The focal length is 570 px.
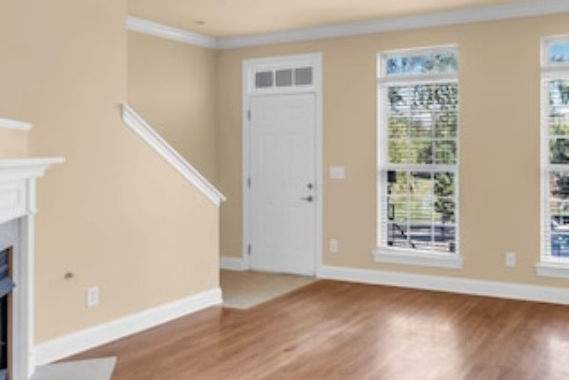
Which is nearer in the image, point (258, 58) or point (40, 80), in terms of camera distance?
point (40, 80)

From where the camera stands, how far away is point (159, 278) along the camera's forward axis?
4.71m

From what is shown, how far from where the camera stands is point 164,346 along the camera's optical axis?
13.6 ft

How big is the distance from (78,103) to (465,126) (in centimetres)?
320

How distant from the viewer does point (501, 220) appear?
4.94 meters

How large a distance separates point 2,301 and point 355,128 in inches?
136

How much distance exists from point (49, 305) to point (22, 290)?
43 cm

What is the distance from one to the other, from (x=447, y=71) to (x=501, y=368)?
293 cm

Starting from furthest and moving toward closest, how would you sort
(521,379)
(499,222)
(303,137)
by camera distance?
(303,137) > (499,222) > (521,379)

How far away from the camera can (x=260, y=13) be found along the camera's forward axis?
544 centimetres

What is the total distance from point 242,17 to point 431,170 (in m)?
2.37

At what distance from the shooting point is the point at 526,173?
4.77 meters

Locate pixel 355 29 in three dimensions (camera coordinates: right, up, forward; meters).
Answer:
(0.74, 1.65, 5.71)

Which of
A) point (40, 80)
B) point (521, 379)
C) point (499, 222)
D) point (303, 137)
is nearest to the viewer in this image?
point (521, 379)

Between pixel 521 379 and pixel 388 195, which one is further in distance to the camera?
pixel 388 195

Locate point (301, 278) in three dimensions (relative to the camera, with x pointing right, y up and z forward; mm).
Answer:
(214, -936, 6183)

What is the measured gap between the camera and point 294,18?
5622mm

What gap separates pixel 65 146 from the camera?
4069mm

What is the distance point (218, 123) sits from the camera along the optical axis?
6897 millimetres

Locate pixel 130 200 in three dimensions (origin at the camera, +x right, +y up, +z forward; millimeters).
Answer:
(-1087, -69, 4466)

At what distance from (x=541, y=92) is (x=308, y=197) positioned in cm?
269

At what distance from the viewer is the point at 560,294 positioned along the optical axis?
15.2 feet

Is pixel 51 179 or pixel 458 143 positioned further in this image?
pixel 458 143
